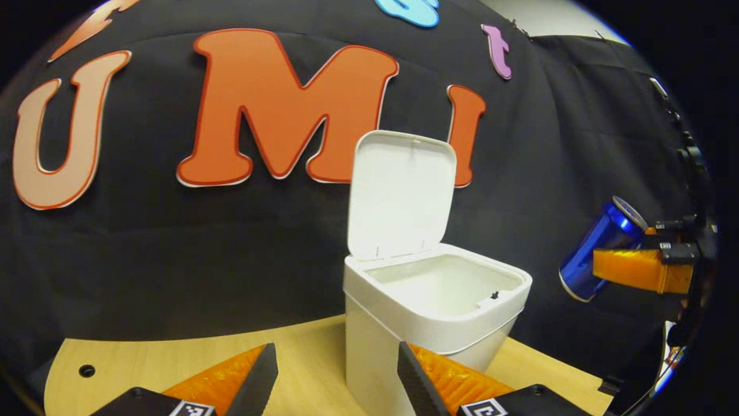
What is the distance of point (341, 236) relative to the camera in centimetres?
45.6

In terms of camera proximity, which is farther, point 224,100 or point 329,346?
point 329,346

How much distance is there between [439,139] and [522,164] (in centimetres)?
40.5

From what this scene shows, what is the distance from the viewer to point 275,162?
0.36 meters

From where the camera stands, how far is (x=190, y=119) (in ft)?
0.88

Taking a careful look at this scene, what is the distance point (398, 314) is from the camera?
7.88 inches

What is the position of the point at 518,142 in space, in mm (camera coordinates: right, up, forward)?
(495, 258, 712)

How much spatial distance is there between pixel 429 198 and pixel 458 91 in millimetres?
367

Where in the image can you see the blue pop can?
[603, 243]

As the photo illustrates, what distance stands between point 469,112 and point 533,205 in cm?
40.5

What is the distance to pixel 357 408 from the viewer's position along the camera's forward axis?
0.957ft

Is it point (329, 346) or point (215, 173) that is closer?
point (215, 173)

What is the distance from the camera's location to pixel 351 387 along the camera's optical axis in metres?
0.32

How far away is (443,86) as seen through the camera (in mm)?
504

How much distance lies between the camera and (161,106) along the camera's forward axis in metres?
0.24

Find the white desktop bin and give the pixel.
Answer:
(384, 344)

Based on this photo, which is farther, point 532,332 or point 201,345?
point 532,332

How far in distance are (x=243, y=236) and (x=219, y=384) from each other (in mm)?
323

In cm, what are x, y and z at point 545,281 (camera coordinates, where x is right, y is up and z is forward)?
(58.0, -23.6, 64.0)
